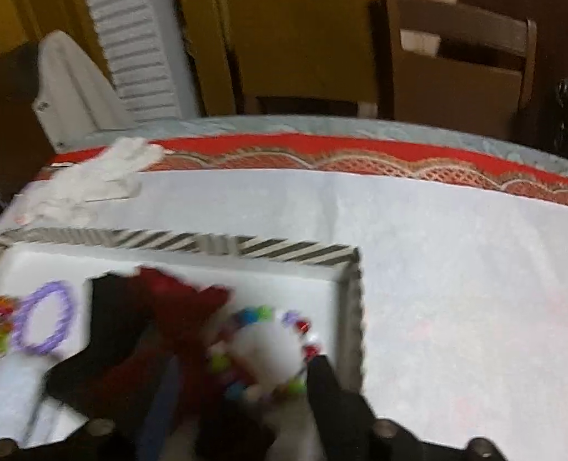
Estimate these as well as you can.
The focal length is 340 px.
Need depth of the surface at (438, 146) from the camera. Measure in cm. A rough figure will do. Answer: 37
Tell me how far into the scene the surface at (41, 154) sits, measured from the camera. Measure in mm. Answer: 795
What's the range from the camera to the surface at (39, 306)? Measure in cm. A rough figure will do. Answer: 23
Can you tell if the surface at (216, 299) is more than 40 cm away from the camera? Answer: No.
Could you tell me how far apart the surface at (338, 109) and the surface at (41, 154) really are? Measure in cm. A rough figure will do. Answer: 85
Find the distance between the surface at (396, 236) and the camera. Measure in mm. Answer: 271
